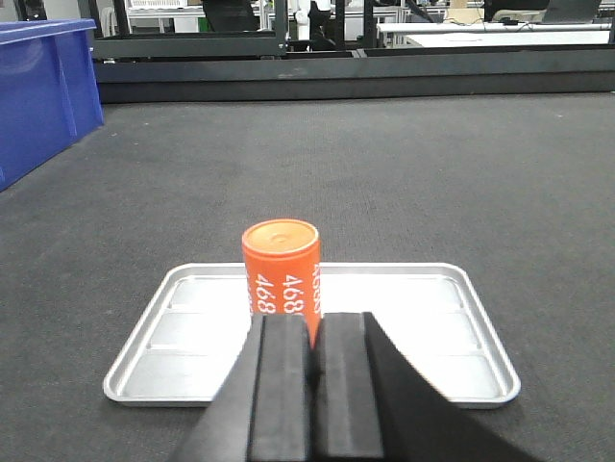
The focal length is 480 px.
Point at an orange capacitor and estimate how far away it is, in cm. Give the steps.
Location: (282, 268)
Edges: (247, 282), (319, 282)
Apparent span = 319 − 247 = 72 px
Real span ≈ 4.3 cm
Distance from the camera = focal length × real span / apparent span = 480 × 4.3 / 72 = 28.7 cm
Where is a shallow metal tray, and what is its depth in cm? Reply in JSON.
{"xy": [408, 322], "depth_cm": 33.1}
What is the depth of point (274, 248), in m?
0.270
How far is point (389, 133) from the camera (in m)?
0.745
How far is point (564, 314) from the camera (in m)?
0.338
